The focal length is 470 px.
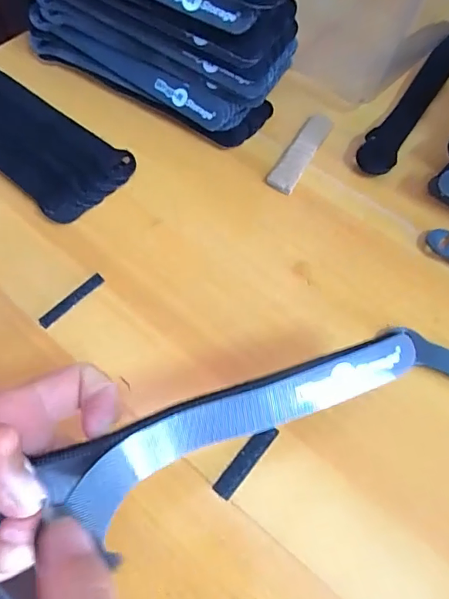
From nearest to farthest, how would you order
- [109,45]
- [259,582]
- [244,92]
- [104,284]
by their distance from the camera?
[259,582] < [104,284] < [244,92] < [109,45]

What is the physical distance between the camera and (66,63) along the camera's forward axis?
403mm

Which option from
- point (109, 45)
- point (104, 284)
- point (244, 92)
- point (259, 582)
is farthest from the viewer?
point (109, 45)

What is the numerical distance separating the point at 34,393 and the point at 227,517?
0.121 metres

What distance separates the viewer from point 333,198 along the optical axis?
35.4 cm

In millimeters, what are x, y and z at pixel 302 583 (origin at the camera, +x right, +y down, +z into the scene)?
(39, 140, 238)

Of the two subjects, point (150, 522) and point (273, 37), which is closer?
point (150, 522)

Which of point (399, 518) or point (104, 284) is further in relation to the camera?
point (104, 284)

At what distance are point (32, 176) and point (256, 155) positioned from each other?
169mm

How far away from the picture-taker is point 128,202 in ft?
1.124

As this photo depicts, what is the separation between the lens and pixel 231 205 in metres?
0.346

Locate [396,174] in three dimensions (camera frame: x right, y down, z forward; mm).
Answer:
(133, -96, 360)

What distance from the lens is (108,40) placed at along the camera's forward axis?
14.67 inches

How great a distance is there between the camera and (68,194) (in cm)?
33.5

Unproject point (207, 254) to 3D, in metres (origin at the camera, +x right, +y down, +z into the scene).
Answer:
(-0.011, -0.031, 0.326)

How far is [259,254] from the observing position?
12.92 inches

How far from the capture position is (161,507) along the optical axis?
9.87 inches

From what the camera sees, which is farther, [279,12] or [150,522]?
[279,12]

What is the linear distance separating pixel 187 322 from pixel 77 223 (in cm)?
10.7

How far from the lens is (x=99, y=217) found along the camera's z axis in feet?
1.102

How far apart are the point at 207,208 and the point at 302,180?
0.257 feet

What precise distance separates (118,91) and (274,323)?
0.243 metres

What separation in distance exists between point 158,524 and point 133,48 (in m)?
0.335
